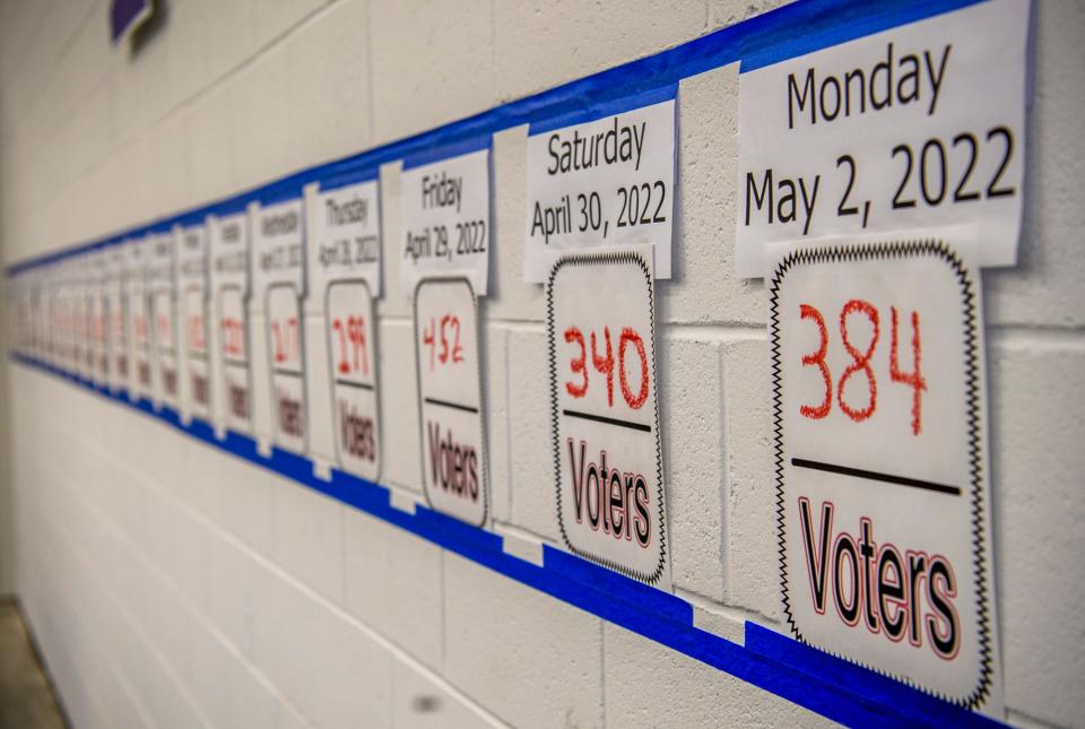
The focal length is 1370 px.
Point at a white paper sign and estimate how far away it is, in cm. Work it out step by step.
Position in the image: (885, 461)
Edges: (858, 248), (916, 685)
Apparent size = sqrt((916 - 858)**2 + (685 - 248)**2) = 441 px
Actual size ~ 25.5 cm
Depth = focal length * actual size / apparent size = 1370 * 25.5 / 441 = 79.2 cm
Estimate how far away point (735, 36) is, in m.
0.881
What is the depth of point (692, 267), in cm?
92.6
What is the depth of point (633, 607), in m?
0.995
